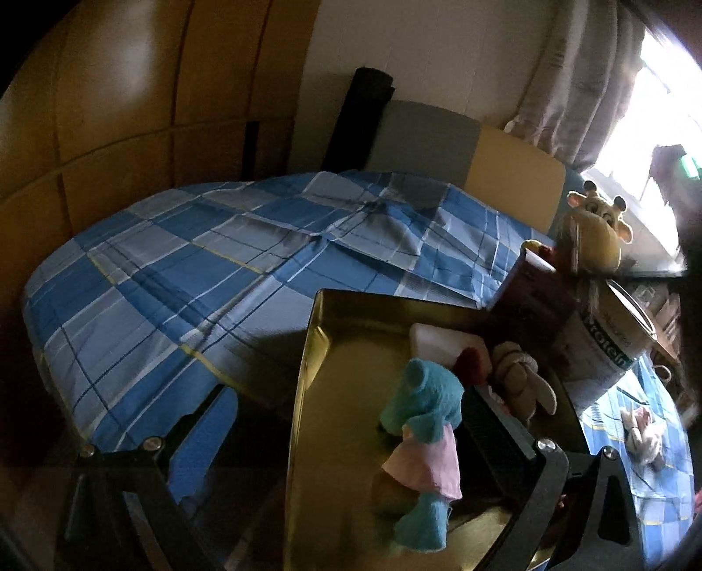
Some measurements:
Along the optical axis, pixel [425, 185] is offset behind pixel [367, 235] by 19.6 cm.
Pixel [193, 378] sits 21.9 cm from the camera.
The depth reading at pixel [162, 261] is 34.1 cm.
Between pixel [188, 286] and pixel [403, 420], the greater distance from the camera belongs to pixel [188, 286].
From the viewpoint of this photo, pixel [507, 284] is 31.6 cm away.
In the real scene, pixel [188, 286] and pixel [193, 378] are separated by 14.9 cm, point to point.
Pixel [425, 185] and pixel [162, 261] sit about 67.7 cm from each other.
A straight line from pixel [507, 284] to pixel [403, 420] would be 24.0 cm long.
